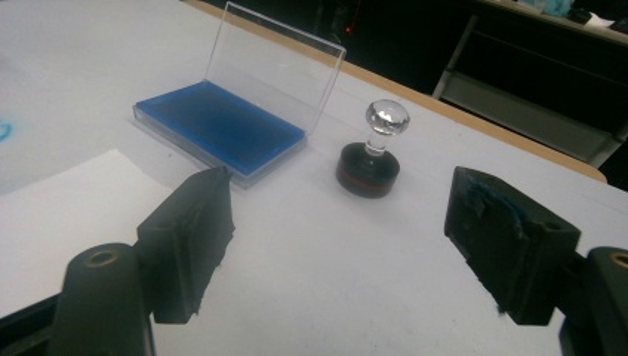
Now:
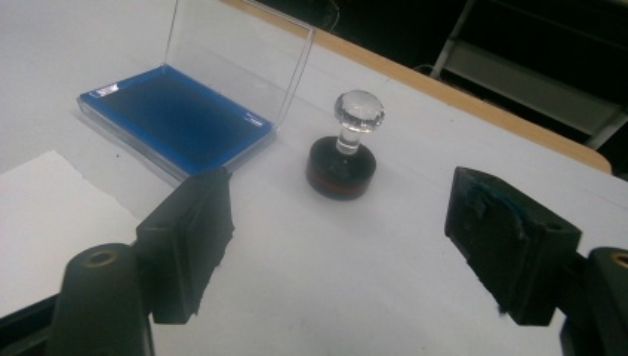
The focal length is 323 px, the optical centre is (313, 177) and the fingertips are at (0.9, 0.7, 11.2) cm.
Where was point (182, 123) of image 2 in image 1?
[226, 129]
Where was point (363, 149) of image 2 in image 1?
[387, 154]
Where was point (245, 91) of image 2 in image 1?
[278, 104]
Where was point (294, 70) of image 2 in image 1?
[325, 85]
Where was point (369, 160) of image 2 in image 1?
[393, 163]
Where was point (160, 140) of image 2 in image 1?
[209, 141]
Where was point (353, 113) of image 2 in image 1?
[383, 116]
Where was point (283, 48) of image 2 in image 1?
[312, 68]
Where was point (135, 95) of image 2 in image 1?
[182, 104]
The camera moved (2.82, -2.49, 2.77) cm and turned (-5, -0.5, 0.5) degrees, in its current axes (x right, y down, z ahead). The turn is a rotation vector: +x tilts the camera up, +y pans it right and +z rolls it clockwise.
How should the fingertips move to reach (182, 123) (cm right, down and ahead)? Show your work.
Same point in image 1: (226, 129)
Lens distortion: small
Corrected for the turn = (226, 129) rotated by (5, 0.5, -0.5) degrees = (227, 101)
Shift in x = 227 − 182 = 45 px
Pixels from centre = 227 − 313 = -86 px
Depth = (focal length × move right − pixels from centre × move ahead) ÷ shift = (323 × 2.82 − (-86) × 2.77) ÷ 45 = (910.86 − (-238.22)) ÷ 45 = 1149.08 ÷ 45 = 25.5 cm
Right of the camera = (x − centre x) × depth ÷ focal length = (182 − 313) × 25.5 ÷ 323 = -10.3 cm
Down from the camera = (y − centre y) × depth ÷ focal length = (123 − 177) × 25.5 ÷ 323 = -4.3 cm
From the fingertips = (right, down, depth) − fingertips = (-10.3, -4.3, 25.5) − (0.9, 0.7, 11.2) = (-11.2, -5.0, 14.3) cm
Is that point where the fingertips would close? no
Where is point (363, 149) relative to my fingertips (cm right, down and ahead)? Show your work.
Same point in image 1: (387, 154)
Lens distortion: small
Corrected for the turn = (387, 154) rotated by (5, 0.5, -0.5) degrees = (390, 125)
Shift in x = 390 − 363 = 27 px
Pixels from centre = 390 − 313 = 77 px
Depth = (focal length × move right − pixels from centre × move ahead) ÷ shift = (323 × 2.82 − 77 × 2.77) ÷ 27 = (910.86 − 213.29) ÷ 27 = 697.57 ÷ 27 = 25.8 cm
Right of the camera = (x − centre x) × depth ÷ focal length = (363 − 313) × 25.8 ÷ 323 = 4.0 cm
Down from the camera = (y − centre y) × depth ÷ focal length = (149 − 177) × 25.8 ÷ 323 = -2.2 cm
From the fingertips = (right, down, depth) − fingertips = (4.0, -2.2, 25.8) − (0.9, 0.7, 11.2) = (3.1, -2.9, 14.6) cm
Is that point where the fingertips would close? no
